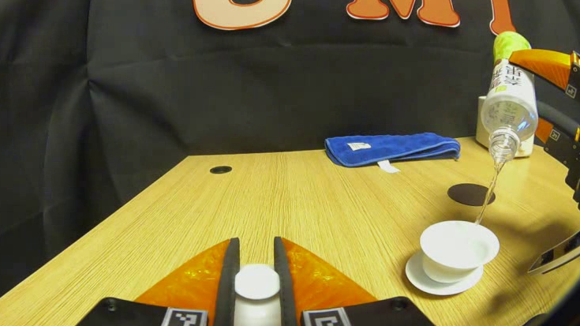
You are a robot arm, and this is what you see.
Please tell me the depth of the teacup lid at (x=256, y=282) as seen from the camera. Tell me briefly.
I'd estimate 109 mm.
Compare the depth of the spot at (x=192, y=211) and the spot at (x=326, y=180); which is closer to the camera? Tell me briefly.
The spot at (x=192, y=211) is nearer the lens.
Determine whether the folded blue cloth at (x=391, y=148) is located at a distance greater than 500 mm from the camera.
Yep.
